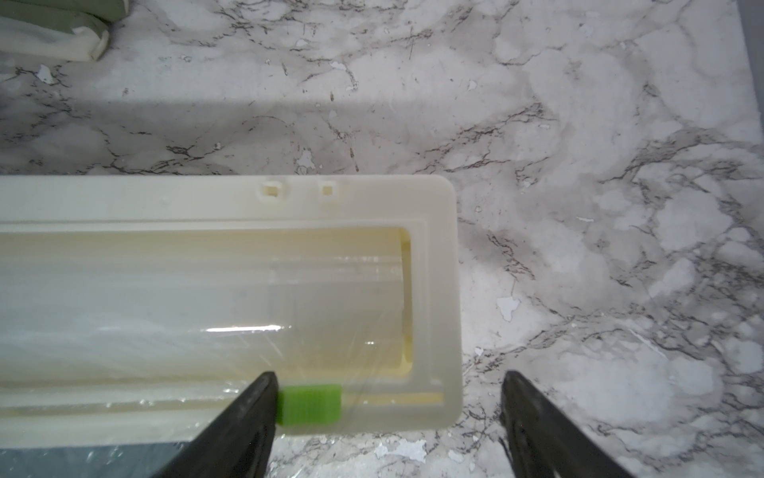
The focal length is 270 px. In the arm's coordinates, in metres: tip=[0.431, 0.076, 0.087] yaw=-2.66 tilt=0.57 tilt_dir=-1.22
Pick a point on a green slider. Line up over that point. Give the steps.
Green slider: pixel (308, 404)
Going straight down, the gripper lands at: (383, 379)
Offset right in the image ≈ -0.027 m
Offset up in the image ≈ -0.006 m
Image right, in the arm's axes = (cos(yaw), sin(yaw)) = (cos(-2.66), sin(-2.66)) = (-0.886, -0.463)
Image up, in the arm's axes = (-sin(yaw), cos(yaw)) = (0.463, -0.886)
Move = offset right · image right + offset up · image up = -0.027 · (-0.886, -0.463) + (-0.006) · (0.463, -0.886) = (0.021, 0.018) m
Target = tip + move = (0.431, 0.076) + (0.021, 0.018) = (0.452, 0.094) m
Distance to move = √(0.021² + 0.018²) = 0.028 m
Lined up to begin with (within 0.02 m)? 0.028 ≥ 0.02, so no
